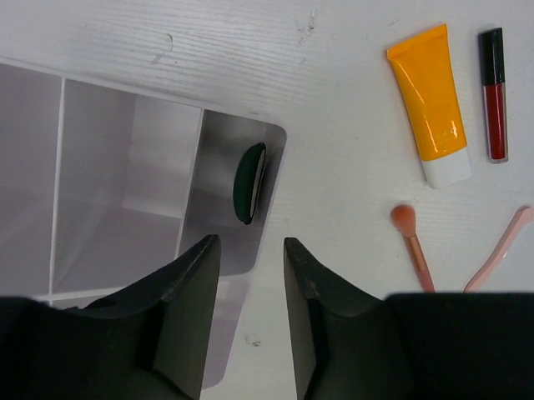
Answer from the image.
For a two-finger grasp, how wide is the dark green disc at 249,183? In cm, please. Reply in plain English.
Measured across, the dark green disc at 249,183 comes to 1.7 centimetres.
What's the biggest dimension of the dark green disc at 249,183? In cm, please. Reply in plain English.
The real-world length of the dark green disc at 249,183 comes to approximately 5.1 centimetres.
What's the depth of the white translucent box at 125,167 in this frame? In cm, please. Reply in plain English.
Seen from the camera, the white translucent box at 125,167 lies at a depth of 23.1 centimetres.
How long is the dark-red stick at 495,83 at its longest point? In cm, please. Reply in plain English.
In real life, the dark-red stick at 495,83 is about 10.3 centimetres long.
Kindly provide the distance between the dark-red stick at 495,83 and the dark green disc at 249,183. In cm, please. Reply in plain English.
In the real scene, the dark-red stick at 495,83 and the dark green disc at 249,183 are separated by 20.1 centimetres, point to point.
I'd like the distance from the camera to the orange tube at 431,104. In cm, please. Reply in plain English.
The orange tube at 431,104 has a depth from the camera of 23.5 centimetres.
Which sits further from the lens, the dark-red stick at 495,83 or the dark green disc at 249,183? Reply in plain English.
Of the dark green disc at 249,183 and the dark-red stick at 495,83, the one with the larger depth is the dark-red stick.
